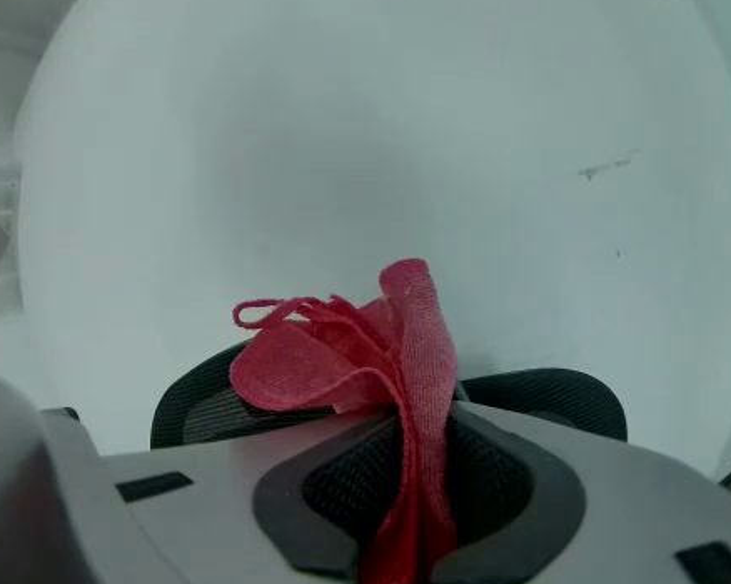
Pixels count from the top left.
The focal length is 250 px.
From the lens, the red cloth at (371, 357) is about 105 millimeters away.
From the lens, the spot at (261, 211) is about 292 millimeters away.
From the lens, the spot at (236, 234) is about 309 millimeters away.
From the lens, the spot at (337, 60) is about 227 millimeters away.
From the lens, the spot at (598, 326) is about 217 millimeters away.
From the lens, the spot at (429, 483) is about 90 millimeters away.
